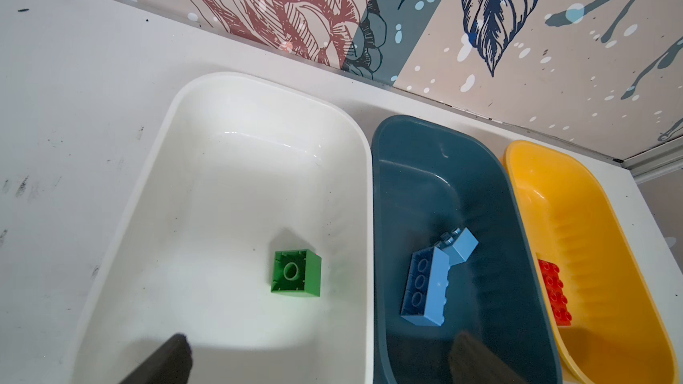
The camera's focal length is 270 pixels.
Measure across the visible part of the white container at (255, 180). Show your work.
Physical size ≈ 16.2 cm
Opposite edges: (110, 245), (372, 270)
Size in the image = sqrt((372 - 110)^2 + (270 - 245)^2) = 263 px
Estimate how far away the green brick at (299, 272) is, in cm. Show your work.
Physical size ≈ 3.8 cm
Opposite edges: (273, 272), (320, 273)
Size in the image = sqrt((320 - 273)^2 + (273 - 272)^2) = 47 px
Distance from the camera = focal length * physical size / size in the image = 270 * 3.8 / 47 = 21.8 cm
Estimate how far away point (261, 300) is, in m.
0.223
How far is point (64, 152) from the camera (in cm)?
22.2
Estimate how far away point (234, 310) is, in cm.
21.4
